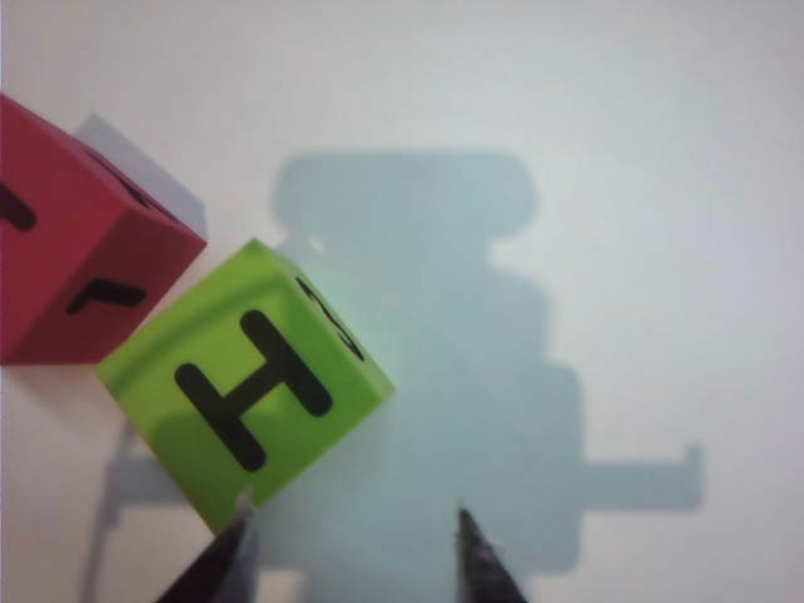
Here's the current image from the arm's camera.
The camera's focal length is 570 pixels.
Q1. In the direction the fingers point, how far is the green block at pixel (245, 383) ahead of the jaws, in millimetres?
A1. 44

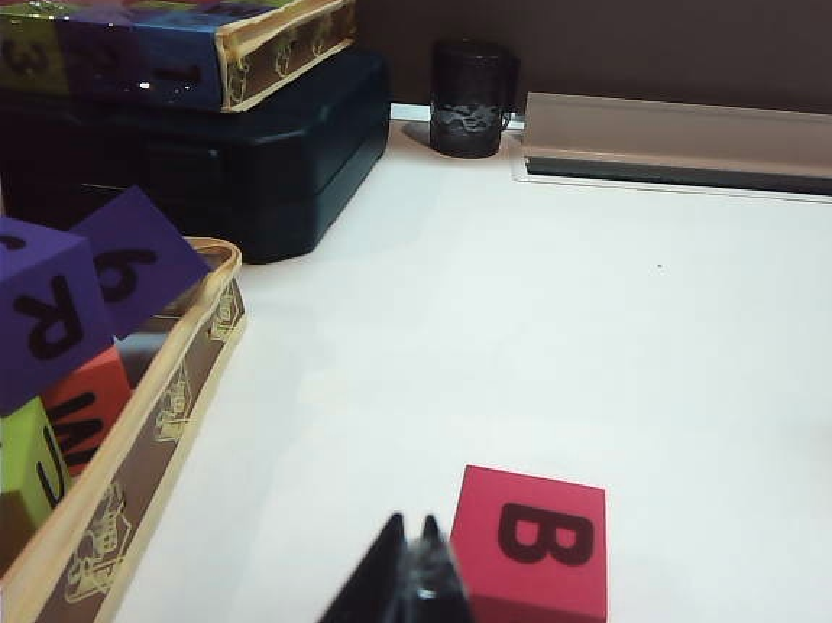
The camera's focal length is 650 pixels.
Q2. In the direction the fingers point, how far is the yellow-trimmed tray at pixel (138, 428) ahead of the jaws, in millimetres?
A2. 125

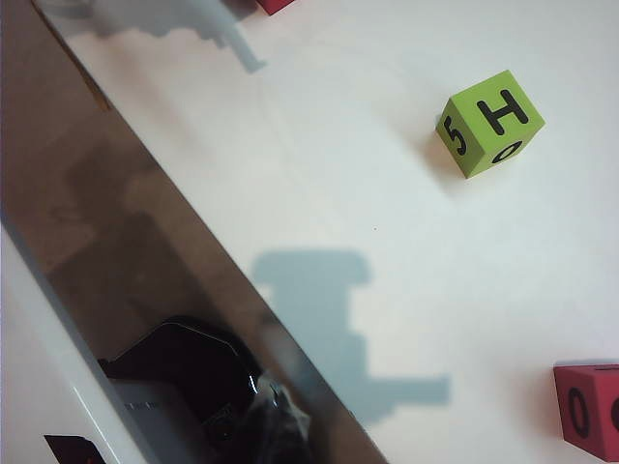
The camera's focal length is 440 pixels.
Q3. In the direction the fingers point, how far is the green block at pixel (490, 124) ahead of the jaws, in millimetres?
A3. 253

